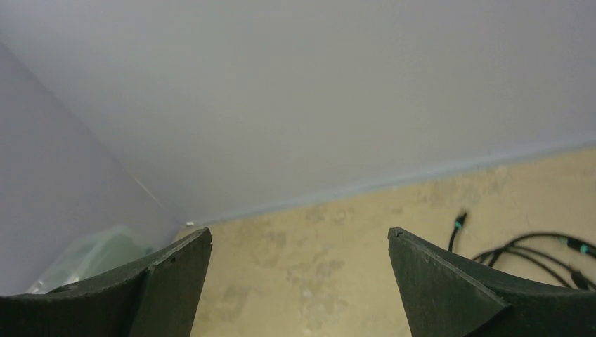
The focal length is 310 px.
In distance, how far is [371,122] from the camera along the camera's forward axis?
0.623m

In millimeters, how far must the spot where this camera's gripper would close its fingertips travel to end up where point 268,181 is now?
660

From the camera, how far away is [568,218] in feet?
1.460

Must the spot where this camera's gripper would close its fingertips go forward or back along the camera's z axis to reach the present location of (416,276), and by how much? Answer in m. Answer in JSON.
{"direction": "back", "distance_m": 0.037}

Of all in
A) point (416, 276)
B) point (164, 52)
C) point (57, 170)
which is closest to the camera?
point (416, 276)

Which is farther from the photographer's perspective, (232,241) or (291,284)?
(232,241)

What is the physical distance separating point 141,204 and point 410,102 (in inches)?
32.15

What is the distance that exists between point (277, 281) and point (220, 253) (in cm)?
22.8

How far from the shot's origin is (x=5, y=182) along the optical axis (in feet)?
2.180

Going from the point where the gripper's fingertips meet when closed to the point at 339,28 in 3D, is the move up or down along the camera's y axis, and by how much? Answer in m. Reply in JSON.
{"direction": "up", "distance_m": 0.272}

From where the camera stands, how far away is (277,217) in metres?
0.783

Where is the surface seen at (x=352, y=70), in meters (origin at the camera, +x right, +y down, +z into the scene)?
(0.090, -0.188, 0.561)

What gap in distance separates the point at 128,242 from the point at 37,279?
0.711ft

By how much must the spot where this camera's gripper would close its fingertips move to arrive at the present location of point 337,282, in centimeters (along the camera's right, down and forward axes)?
(6.3, 17.2, 40.1)

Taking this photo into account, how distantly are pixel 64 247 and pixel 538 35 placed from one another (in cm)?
105.1

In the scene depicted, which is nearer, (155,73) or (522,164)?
(522,164)

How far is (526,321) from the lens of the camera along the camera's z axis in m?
0.057

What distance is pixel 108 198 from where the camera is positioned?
2.782ft

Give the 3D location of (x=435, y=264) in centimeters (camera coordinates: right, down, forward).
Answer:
(4.2, 2.9, 9.6)

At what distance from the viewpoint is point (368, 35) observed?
1.693 ft

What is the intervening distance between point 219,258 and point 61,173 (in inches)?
17.83

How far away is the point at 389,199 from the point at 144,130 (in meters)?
0.631

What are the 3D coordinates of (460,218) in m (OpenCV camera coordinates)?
(0.269, 0.079, 0.520)

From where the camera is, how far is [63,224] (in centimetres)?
74.0

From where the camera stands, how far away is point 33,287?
2.090ft

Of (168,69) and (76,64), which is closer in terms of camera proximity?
(168,69)

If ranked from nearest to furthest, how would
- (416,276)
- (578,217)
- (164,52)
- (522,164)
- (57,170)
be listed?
(416,276) < (578,217) < (522,164) < (164,52) < (57,170)
